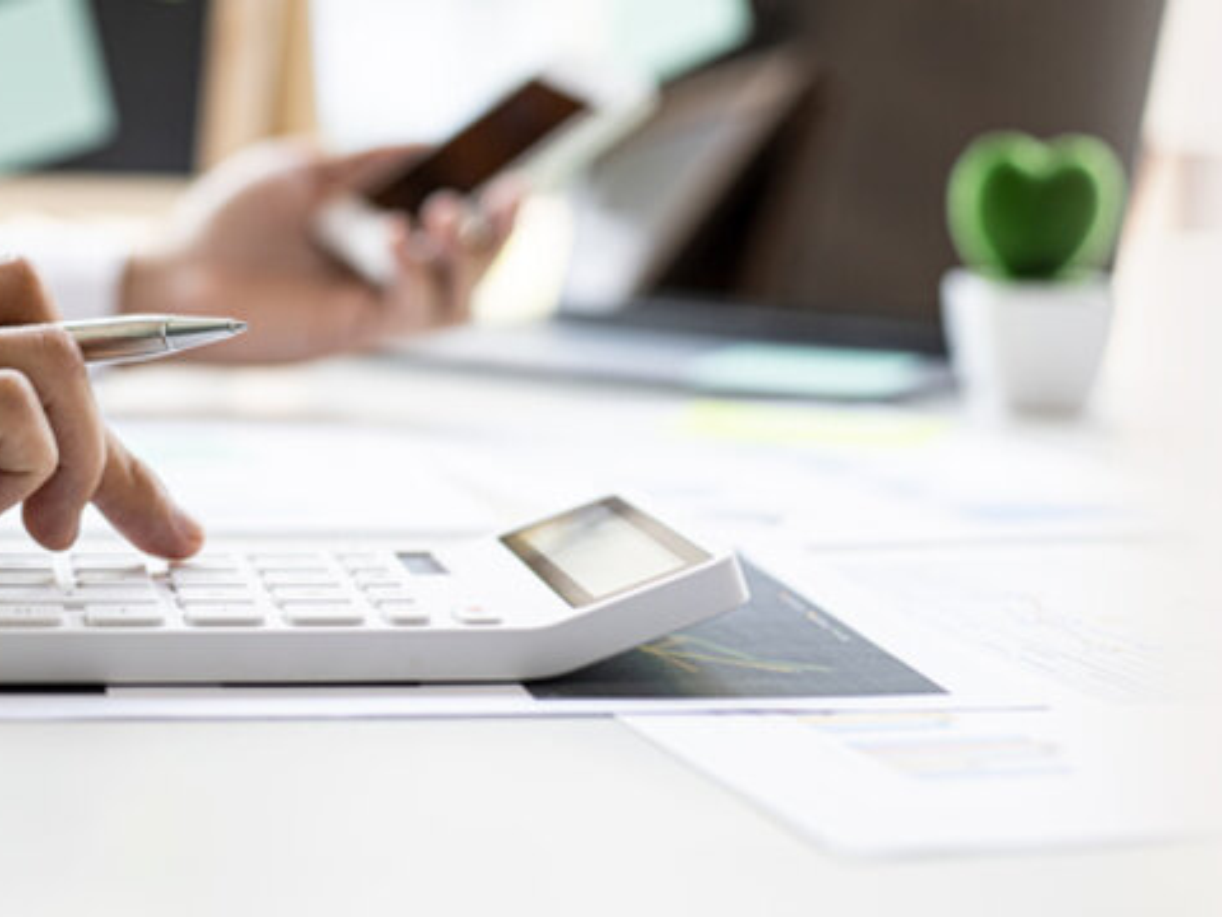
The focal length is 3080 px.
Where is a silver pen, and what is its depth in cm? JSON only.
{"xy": [146, 337], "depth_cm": 70.2}
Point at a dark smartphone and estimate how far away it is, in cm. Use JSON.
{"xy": [482, 149], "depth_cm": 118.2}
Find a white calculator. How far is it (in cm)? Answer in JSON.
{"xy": [350, 607], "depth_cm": 67.4}
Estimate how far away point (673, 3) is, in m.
1.534
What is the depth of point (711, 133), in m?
1.461
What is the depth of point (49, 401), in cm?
67.5
